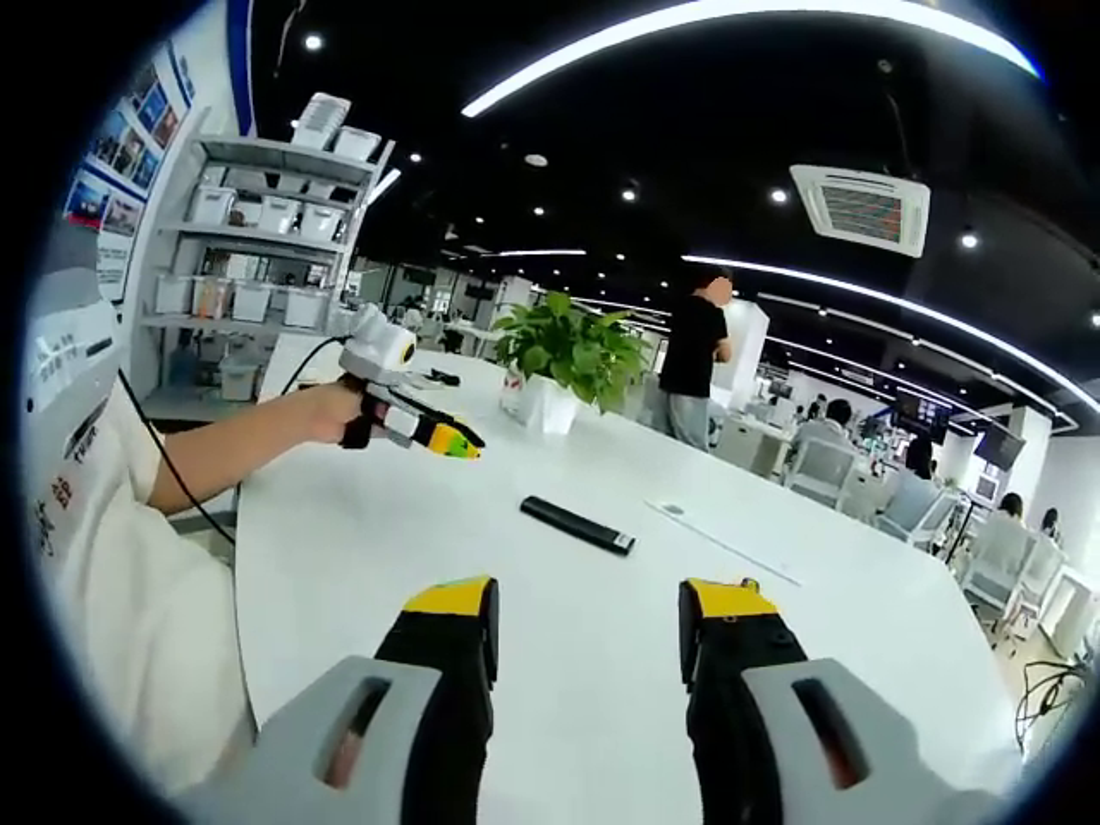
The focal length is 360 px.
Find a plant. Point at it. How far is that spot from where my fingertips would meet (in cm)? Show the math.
Where the fingertips would meet: at (609, 569), depth ≈ 12.8 cm
Plant: at (568, 353), depth ≈ 76.5 cm
Ahead = object depth − fingertip depth = 76.5 − 12.8 = 63.7 cm
Right of the fingertips ≈ -3.6 cm
Down from the fingertips ≈ -20.2 cm
Distance = √(ahead² + right² + down²) = √(63.7² + (-3.6)² + (-20.2)²) = 66.9 cm
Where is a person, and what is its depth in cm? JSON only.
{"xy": [696, 365], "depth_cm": 215.6}
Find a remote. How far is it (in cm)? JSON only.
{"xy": [578, 525], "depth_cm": 43.8}
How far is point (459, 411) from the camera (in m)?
0.83
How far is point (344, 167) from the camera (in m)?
1.56
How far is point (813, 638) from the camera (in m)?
0.29
